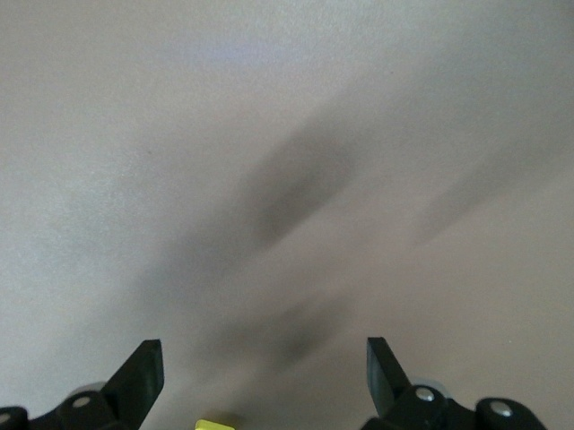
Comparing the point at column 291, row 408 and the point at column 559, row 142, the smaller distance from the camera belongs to the point at column 559, row 142.
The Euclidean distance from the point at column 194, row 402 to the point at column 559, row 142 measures 29.6 centimeters.
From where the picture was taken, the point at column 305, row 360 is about 24.7 centimeters away.
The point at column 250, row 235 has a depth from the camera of 21.0 centimeters.
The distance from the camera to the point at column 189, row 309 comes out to 22.8 centimeters.
